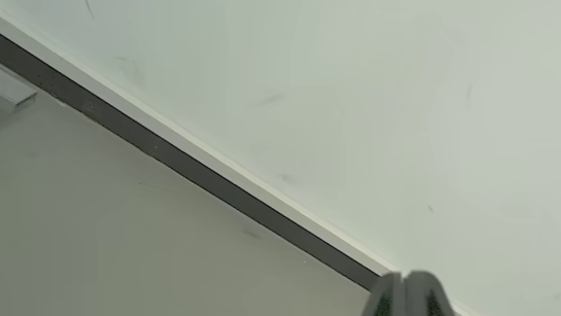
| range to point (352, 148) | 73 cm |
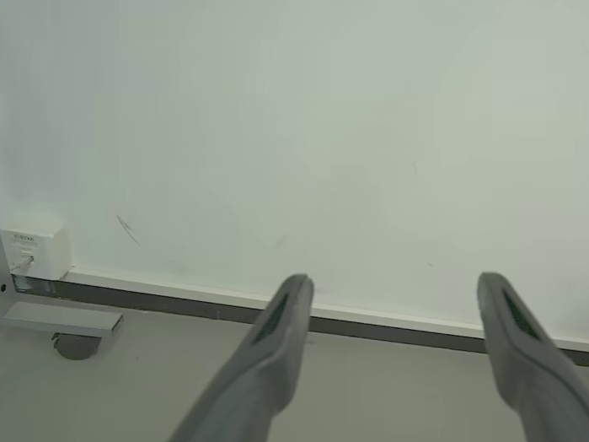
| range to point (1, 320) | 71 cm |
